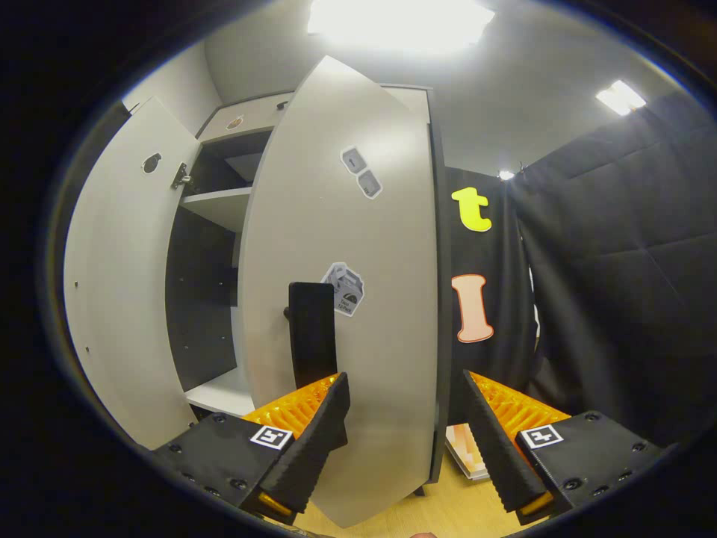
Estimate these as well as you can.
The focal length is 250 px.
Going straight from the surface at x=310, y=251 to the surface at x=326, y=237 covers 26 millimetres.
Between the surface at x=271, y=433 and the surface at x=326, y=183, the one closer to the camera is the surface at x=271, y=433.
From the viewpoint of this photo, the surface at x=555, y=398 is 585 millimetres away.
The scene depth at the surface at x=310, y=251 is 276 millimetres.
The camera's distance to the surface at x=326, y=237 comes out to 281 millimetres.
